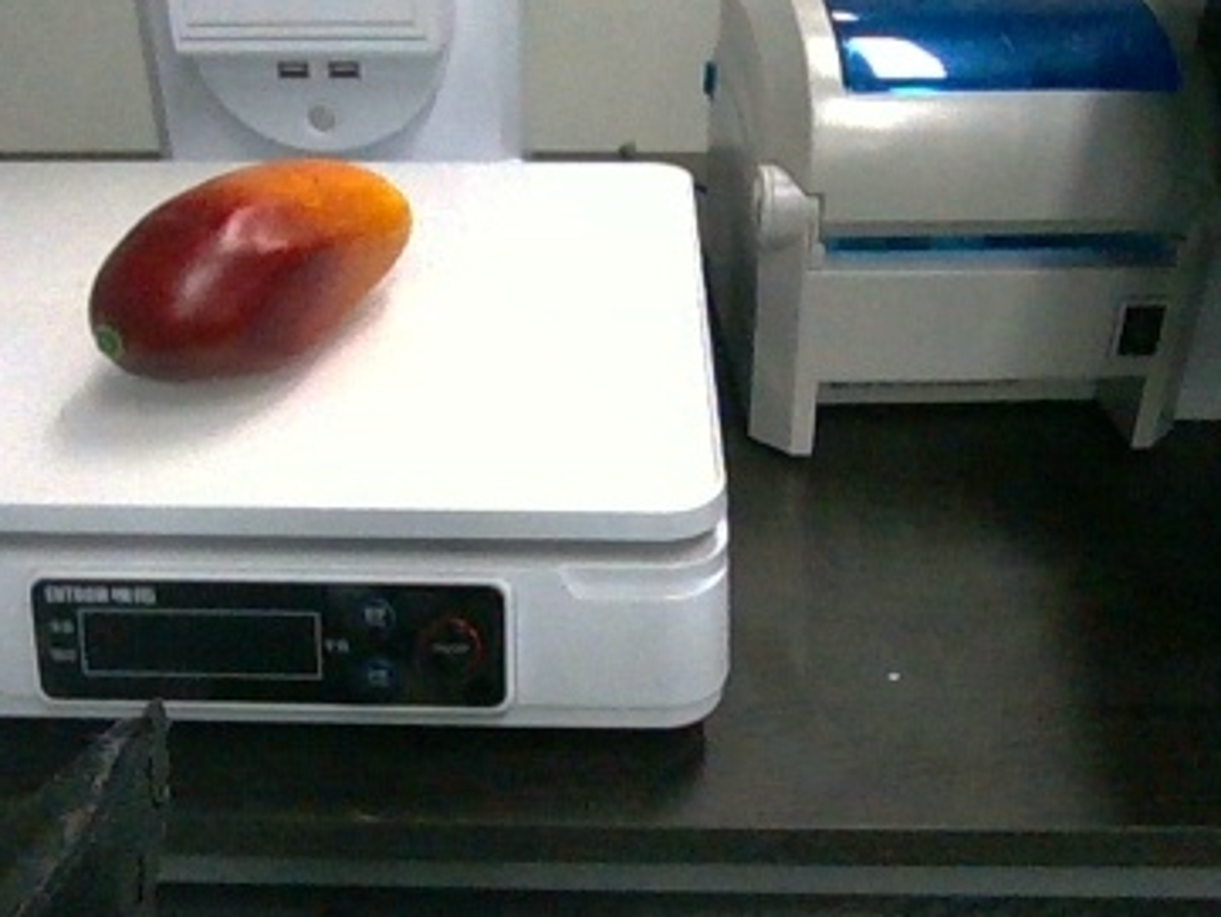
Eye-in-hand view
**Question:** Where would the white-and-blue printer be in the camera's coordinate system (x right, y down, z forward)? Give x, y, z in centimeters.
**Answer:** (13.7, -10.9, 49.5)

**Question:** How is the mango positioned relative to the camera? Give its x, y, z in centimeters, where the axes are x right, y down, z forward.
**Answer:** (-9.8, -5.4, 40.0)

